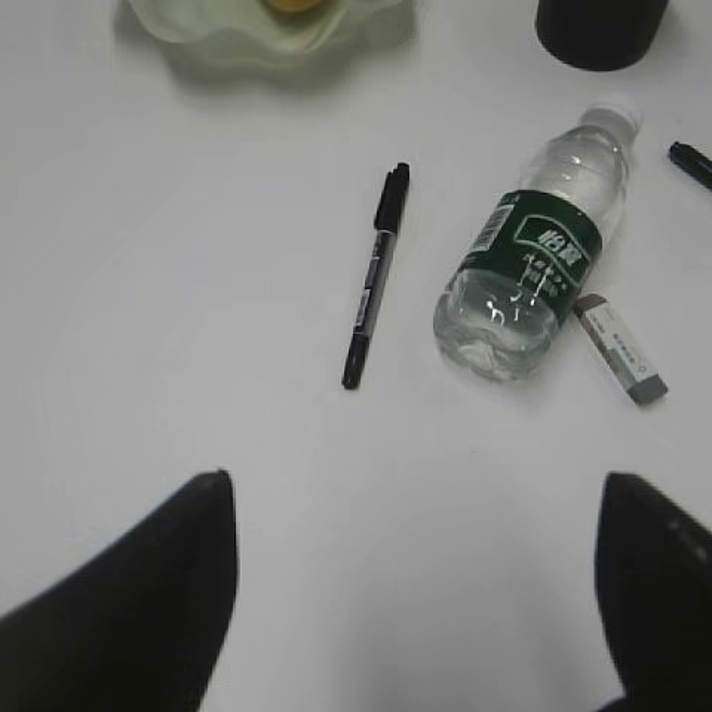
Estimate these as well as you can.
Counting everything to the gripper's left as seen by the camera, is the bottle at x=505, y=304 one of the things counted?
no

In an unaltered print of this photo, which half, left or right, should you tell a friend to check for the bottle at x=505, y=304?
right

